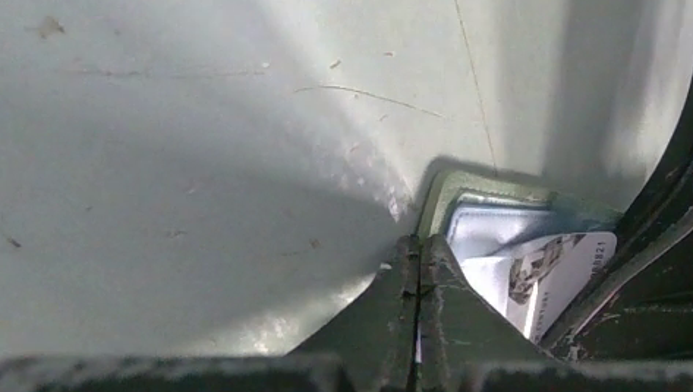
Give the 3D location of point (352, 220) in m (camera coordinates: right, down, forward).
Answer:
(0.002, 0.005, 0.136)

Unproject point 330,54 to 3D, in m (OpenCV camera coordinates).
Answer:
(-0.003, -0.026, 0.116)

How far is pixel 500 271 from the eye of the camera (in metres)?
0.176

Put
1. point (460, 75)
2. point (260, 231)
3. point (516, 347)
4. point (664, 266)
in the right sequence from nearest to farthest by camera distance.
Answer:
1. point (516, 347)
2. point (260, 231)
3. point (460, 75)
4. point (664, 266)

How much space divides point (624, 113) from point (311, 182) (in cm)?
13.3

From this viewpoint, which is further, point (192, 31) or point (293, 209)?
point (293, 209)

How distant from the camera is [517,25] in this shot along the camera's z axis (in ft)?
0.489

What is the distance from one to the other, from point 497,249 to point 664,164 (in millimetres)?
63

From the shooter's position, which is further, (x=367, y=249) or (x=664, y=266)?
(x=664, y=266)

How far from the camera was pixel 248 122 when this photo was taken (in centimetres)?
11.0

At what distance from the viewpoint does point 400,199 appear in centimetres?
14.4

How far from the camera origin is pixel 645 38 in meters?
0.196

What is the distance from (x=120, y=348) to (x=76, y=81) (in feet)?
0.152

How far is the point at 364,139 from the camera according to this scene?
130mm

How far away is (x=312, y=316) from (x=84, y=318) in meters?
0.049

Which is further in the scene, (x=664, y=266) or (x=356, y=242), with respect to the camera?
(x=664, y=266)

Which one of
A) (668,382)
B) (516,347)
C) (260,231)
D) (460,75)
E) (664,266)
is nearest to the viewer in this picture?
(668,382)

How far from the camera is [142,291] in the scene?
0.360ft

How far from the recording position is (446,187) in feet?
0.494

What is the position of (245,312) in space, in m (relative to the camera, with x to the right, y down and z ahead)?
(-0.019, 0.022, 0.126)

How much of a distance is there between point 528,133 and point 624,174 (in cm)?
7.6

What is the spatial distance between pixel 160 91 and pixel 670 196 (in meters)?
0.144

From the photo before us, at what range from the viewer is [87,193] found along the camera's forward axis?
0.320 ft
